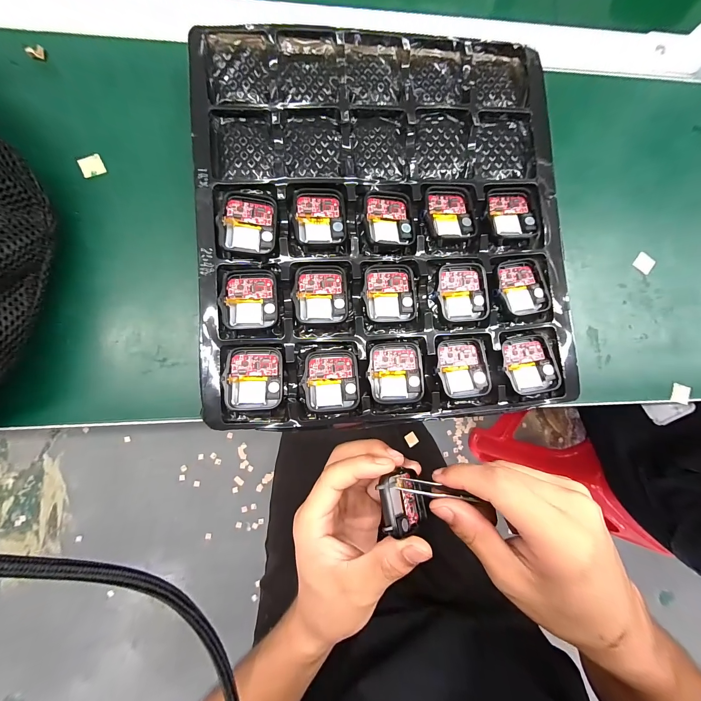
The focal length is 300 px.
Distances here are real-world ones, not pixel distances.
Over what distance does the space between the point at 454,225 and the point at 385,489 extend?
0.189 m

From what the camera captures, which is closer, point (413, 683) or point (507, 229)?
point (507, 229)

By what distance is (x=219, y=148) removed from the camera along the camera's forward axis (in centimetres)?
21.5

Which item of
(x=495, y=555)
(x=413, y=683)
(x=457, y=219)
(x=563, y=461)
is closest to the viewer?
(x=495, y=555)

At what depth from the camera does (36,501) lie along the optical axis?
0.796 m

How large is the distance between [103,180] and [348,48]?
21.2 centimetres

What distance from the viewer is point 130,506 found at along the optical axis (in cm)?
83.4

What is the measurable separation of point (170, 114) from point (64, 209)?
11.3 centimetres

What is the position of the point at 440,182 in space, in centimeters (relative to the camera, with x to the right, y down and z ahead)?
(6.8, -12.6, 22.3)

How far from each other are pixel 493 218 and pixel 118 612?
1.245 m

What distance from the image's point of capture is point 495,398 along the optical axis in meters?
0.217

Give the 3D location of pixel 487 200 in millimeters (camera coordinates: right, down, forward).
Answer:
(104, -113, 224)

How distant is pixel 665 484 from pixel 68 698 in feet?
4.673

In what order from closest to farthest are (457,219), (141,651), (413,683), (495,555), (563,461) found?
(495,555) < (457,219) < (413,683) < (563,461) < (141,651)

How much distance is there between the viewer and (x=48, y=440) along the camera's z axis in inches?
31.78

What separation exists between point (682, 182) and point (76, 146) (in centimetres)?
50.9

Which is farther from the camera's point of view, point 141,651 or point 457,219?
point 141,651

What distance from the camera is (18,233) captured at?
18.3 centimetres

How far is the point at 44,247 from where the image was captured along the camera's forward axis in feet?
0.647

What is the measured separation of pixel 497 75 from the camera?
9.31 inches

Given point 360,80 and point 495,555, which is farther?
point 360,80

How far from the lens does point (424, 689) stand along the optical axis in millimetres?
246

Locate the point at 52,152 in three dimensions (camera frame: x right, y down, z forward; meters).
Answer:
(-0.221, -0.146, 0.219)
